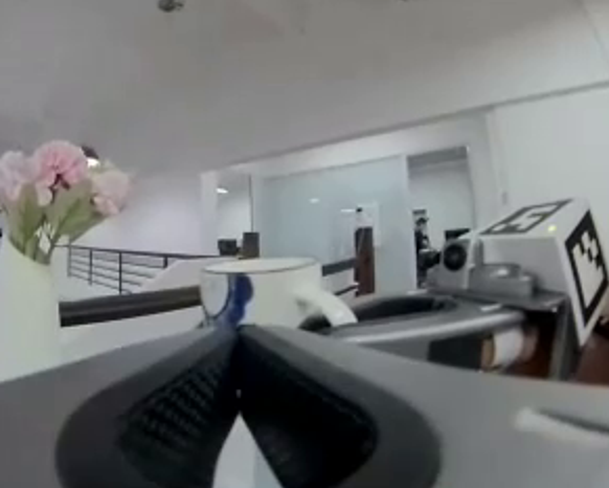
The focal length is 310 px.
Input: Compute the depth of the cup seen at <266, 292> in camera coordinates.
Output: 177 millimeters
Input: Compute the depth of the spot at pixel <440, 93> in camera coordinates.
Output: 2523 millimeters
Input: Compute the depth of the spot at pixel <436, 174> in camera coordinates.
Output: 4960 millimeters
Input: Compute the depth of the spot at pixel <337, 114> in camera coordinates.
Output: 2994 millimeters
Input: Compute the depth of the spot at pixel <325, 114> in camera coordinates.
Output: 3053 millimeters
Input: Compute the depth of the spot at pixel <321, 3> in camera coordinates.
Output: 2797 millimeters
